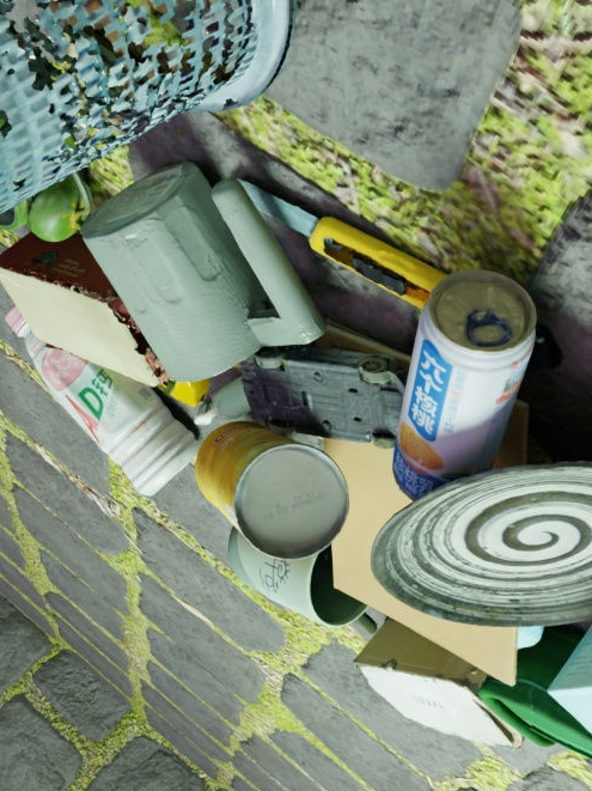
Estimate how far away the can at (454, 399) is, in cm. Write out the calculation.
Opposite edges: (469, 270), (421, 496)
Real size ≈ 11.4 cm
Size in pixels = √((469 - 421)² + (496 - 270)²) = 231 px
Focal length ≈ 1100 px
Distance from the camera = focal length × real size / size in pixels = 1100 × 11.4 / 231 = 54.3 cm
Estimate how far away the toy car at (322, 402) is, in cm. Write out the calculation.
Opposite edges: (241, 376), (402, 403)
Real size ≈ 9.5 cm
Size in pixels = √((402 - 241)² + (403 - 376)²) = 163 px
Distance from the camera = focal length × real size / size in pixels = 1100 × 9.5 / 163 = 64.1 cm
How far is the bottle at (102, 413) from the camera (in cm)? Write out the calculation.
Opposite edges: (13, 308), (169, 482)
Real size ≈ 20.0 cm
Size in pixels = √((169 - 13)² + (482 - 308)²) = 234 px
Distance from the camera = focal length × real size / size in pixels = 1100 × 20.0 / 234 = 94.0 cm
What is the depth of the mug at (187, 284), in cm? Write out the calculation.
Opposite edges: (140, 178), (249, 358)
Real size ≈ 12.1 cm
Size in pixels = √((249 - 140)² + (358 - 178)²) = 210 px
Distance from the camera = focal length × real size / size in pixels = 1100 × 12.1 / 210 = 63.4 cm
